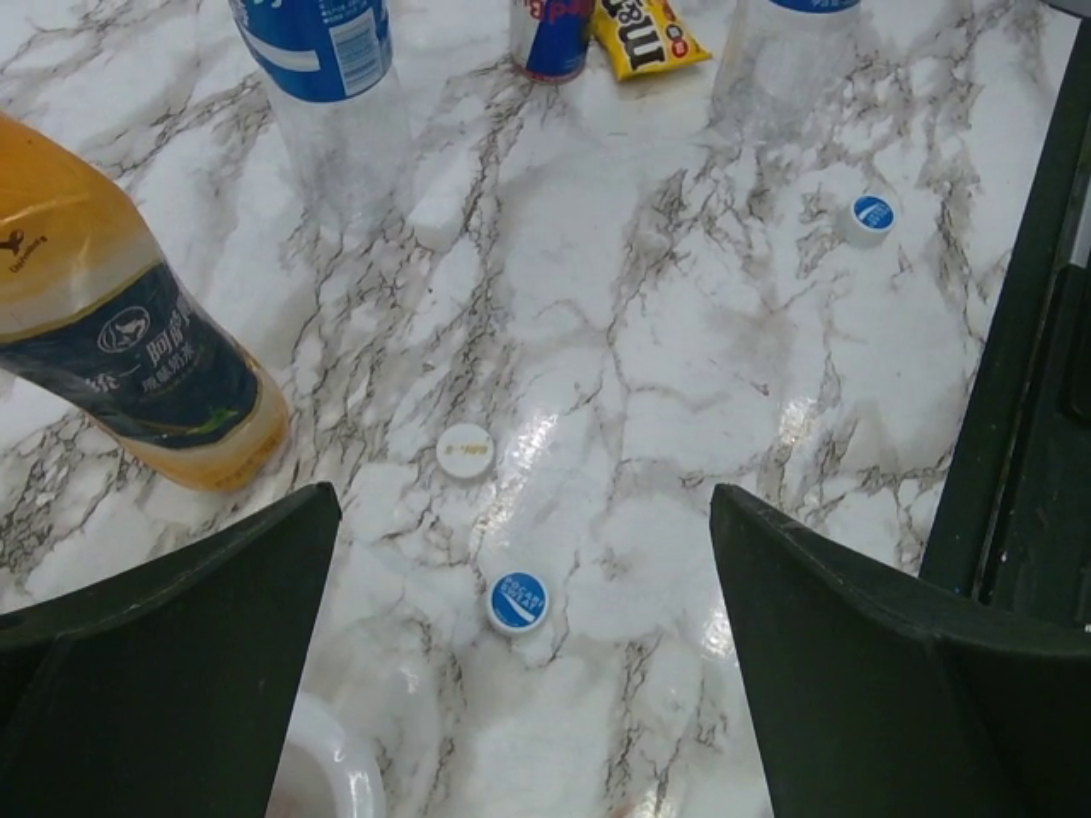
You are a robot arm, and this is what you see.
How far does the blue label at pixel column 324, row 50 sit from the white cap at pixel column 870, row 220?
[a] 103 mm
[b] 314 mm
[c] 179 mm
Answer:
[b] 314 mm
How wide is the white cap at pixel column 870, row 220 from the gripper's point of view? No need to be exact.
Answer:
27 mm.
Between the white cap at pixel column 870, row 220 and the blue label at pixel column 324, row 50, which is further from where the shot was taken?
[a] the blue label
[b] the white cap
Answer:
[b] the white cap
How far back from the lens is the yellow candy pack at pixel column 641, row 34?
[a] 436 mm
[b] 213 mm
Answer:
[a] 436 mm
